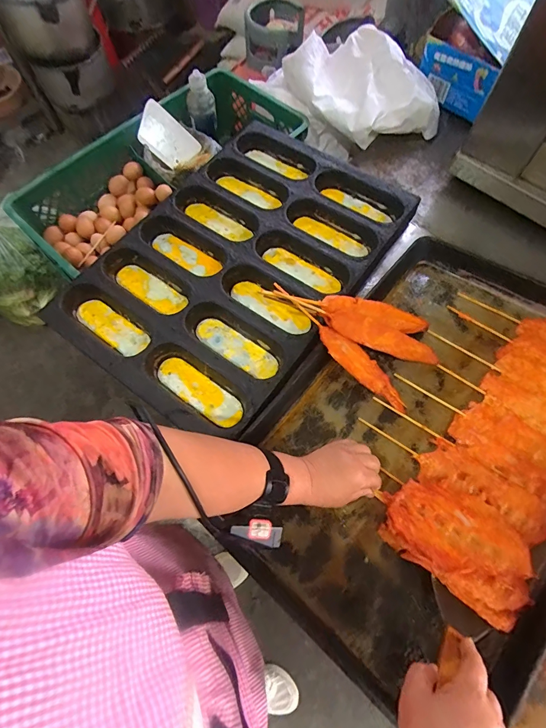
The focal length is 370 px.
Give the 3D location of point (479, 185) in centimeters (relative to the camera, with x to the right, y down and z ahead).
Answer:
(43.3, -37.5, 77.2)

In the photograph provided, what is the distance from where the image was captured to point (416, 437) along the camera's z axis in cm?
54.0

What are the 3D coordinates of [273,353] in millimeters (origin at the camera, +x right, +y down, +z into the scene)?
(1, -17, 608)

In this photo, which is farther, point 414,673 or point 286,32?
point 286,32

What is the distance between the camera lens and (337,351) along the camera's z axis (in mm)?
567

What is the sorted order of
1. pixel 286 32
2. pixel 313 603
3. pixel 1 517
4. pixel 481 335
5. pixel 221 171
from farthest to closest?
pixel 286 32 → pixel 221 171 → pixel 481 335 → pixel 313 603 → pixel 1 517

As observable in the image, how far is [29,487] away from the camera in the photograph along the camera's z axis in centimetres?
21.2

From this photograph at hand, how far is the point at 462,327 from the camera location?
0.620 meters

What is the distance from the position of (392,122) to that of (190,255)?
0.543 m

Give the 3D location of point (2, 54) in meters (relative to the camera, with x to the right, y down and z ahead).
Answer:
(-1.120, -1.279, 1.522)

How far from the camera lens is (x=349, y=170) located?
738 millimetres

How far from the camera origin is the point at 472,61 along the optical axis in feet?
2.629

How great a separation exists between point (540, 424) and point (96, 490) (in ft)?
1.845

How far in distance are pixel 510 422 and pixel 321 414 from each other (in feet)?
0.872

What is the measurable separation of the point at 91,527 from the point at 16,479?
7.1cm

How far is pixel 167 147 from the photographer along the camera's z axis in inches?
38.31

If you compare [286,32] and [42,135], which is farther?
[42,135]

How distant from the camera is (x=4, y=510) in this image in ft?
0.650

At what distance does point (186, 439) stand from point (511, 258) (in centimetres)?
80.8

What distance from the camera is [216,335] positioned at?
63.0 cm

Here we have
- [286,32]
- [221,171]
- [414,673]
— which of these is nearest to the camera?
[414,673]

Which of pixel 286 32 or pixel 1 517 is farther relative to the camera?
pixel 286 32

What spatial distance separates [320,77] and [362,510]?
96.6 centimetres
